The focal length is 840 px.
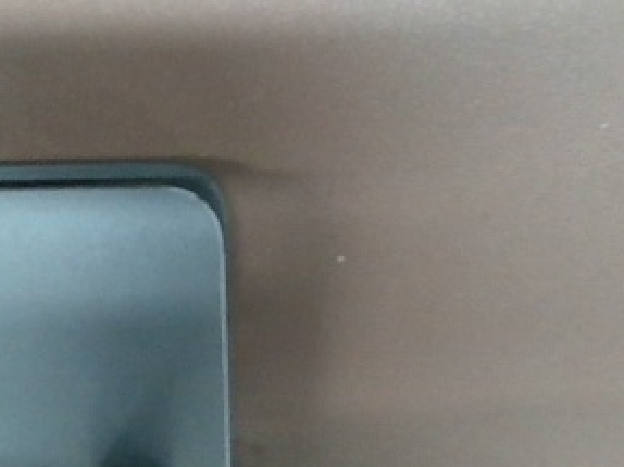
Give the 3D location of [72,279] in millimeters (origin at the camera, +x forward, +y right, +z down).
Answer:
(152, -45, 8)

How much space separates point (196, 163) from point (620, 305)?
0.09 m

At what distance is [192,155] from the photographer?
15.9 cm

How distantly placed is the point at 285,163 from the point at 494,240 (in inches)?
1.68

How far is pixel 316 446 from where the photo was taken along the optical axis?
17.8 centimetres

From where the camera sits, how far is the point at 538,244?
16.9cm

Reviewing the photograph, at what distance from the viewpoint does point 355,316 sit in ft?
0.56

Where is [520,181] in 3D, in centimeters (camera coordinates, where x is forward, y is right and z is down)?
(16.5, 3.9, -1.0)

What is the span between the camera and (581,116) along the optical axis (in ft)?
0.53

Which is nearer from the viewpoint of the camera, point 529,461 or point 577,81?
point 577,81

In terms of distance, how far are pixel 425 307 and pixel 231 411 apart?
0.04m

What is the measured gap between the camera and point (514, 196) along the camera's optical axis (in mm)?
166

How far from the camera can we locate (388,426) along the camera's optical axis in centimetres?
17.8

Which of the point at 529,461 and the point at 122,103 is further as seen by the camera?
the point at 529,461

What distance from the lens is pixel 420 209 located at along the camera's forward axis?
0.542 feet

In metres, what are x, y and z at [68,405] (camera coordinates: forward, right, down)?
(0.161, -0.048, 0.034)

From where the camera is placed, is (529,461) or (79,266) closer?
(79,266)

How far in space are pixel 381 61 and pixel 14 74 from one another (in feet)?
0.23

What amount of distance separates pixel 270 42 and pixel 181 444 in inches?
3.12

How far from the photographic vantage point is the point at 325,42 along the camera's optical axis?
15.5 centimetres
